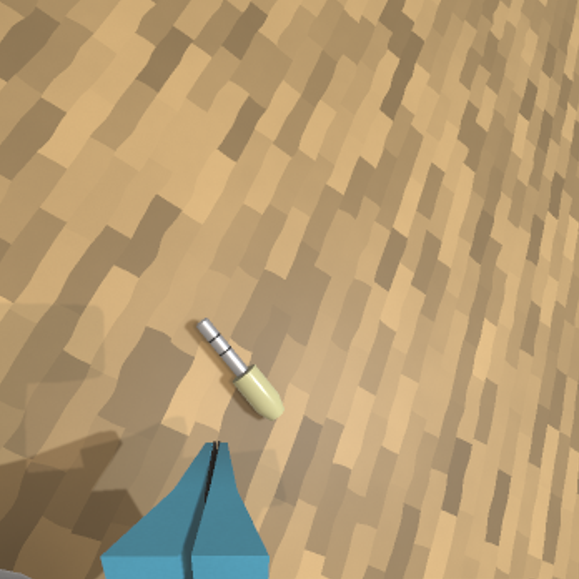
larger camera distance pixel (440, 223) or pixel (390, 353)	pixel (440, 223)
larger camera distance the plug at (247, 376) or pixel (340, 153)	pixel (340, 153)
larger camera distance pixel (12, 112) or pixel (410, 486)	pixel (410, 486)
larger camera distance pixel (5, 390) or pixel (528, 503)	pixel (528, 503)
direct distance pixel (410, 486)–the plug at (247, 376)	112 mm
